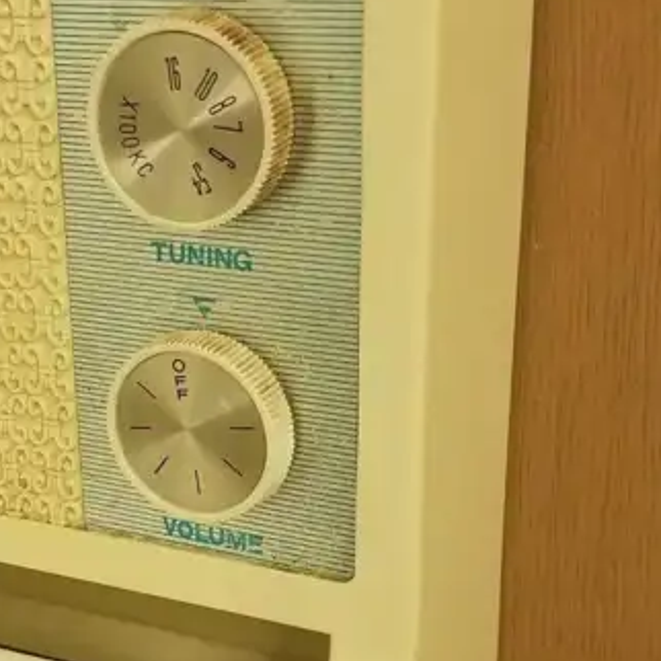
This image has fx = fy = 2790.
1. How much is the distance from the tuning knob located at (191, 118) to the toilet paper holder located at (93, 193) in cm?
2.8
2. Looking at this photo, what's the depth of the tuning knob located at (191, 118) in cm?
47.4
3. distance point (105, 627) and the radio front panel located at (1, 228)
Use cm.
9.3
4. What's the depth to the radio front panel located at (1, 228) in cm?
50.9
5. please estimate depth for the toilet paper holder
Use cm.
49.4
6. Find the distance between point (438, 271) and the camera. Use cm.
46.7
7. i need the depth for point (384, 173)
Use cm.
45.9
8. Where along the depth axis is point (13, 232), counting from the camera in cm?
50.7
